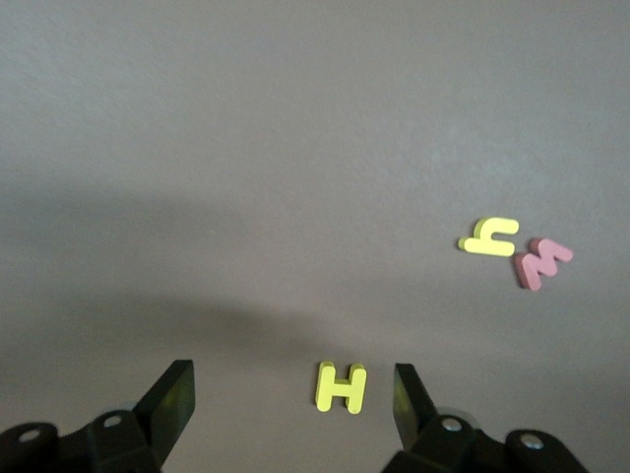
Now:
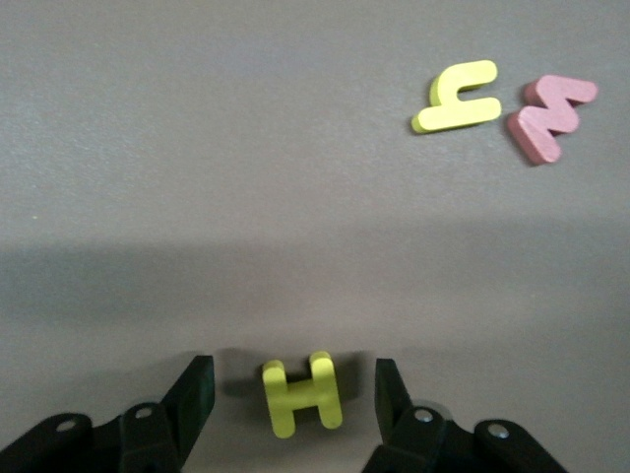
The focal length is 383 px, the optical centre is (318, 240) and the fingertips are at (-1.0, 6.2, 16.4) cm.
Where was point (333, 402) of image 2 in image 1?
[359, 396]
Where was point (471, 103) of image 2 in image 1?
[497, 243]
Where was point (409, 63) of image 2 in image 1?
[467, 206]
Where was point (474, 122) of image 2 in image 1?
[496, 254]
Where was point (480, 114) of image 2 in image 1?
[501, 251]
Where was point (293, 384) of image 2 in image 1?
[337, 379]
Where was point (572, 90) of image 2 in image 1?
[558, 251]
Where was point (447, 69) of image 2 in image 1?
[489, 218]
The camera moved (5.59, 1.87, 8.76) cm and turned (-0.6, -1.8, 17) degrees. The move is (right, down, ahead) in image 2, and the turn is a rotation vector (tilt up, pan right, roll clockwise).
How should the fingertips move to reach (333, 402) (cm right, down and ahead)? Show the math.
In image 1: (359, 396)
Lens distortion: small
Without the rotation = (359, 396) rotated by (0.6, 1.8, -17) degrees = (414, 372)
Shift in x = 414 − 333 = 81 px
Pixels from centre = 414 − 318 = 96 px
Depth = (focal length × move right − pixels from centre × move ahead) ÷ shift = (383 × 5.59 − 96 × 8.76) ÷ 81 = (2140.97 − 840.96) ÷ 81 = 1300.01 ÷ 81 = 16.0 cm
Right of the camera = (x − centre x) × depth ÷ focal length = (333 − 318) × 16.0 ÷ 383 = 0.6 cm
Down from the camera = (y − centre y) × depth ÷ focal length = (402 − 240) × 16.0 ÷ 383 = 6.8 cm
From the fingertips = (right, down, depth) − fingertips = (0.6, 6.8, 16.0) − (-1.0, 6.2, 16.4) = (1.6, 0.6, -0.4) cm
Between the fingers? yes
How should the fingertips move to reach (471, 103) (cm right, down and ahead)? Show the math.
In image 1: (497, 243)
Lens distortion: small
Without the rotation = (497, 243) rotated by (0.6, 1.8, -17) degrees = (504, 184)
Shift in y = 184 − 103 = 81 px
Pixels from centre = 184 − 240 = -56 px
Depth = (focal length × move down − pixels from centre × move ahead) ÷ shift = (383 × 1.87 − (-56) × 8.76) ÷ 81 = (716.21 − (-490.56)) ÷ 81 = 1206.77 ÷ 81 = 14.9 cm
Right of the camera = (x − centre x) × depth ÷ focal length = (471 − 318) × 14.9 ÷ 383 = 6.0 cm
Down from the camera = (y − centre y) × depth ÷ focal length = (103 − 240) × 14.9 ÷ 383 = -5.3 cm
From the fingertips = (right, down, depth) − fingertips = (6.0, -5.3, 14.9) − (-1.0, 6.2, 16.4) = (7.0, -11.5, -1.5) cm
Between the fingers? no
